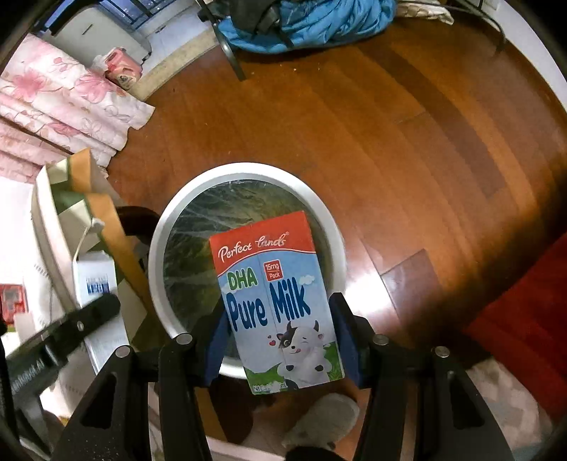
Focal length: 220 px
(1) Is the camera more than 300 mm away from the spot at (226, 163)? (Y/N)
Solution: Y
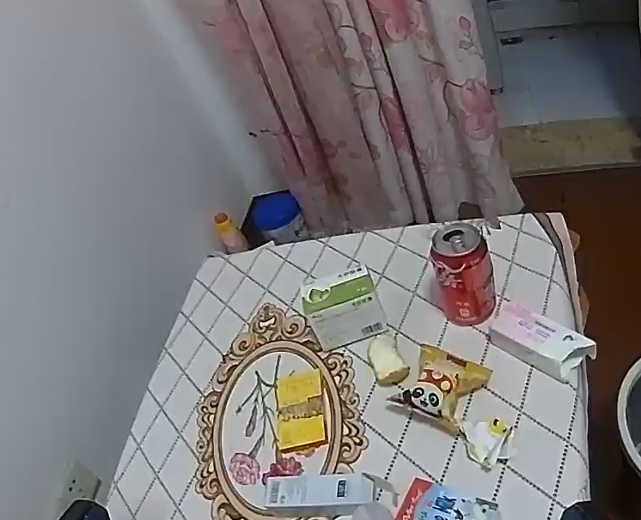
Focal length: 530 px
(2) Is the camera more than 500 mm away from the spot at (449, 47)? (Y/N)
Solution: Y
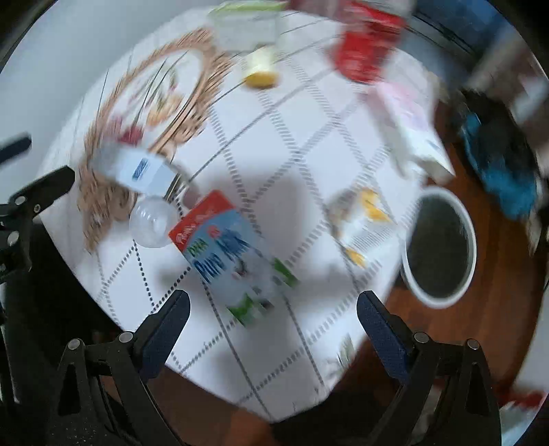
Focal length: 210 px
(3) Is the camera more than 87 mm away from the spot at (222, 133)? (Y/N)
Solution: Y
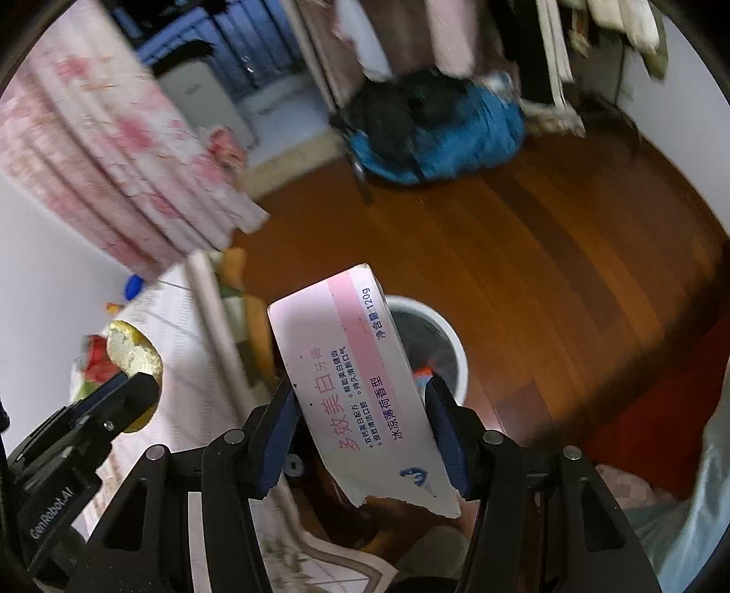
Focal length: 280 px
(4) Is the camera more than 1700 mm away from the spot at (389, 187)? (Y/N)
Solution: N
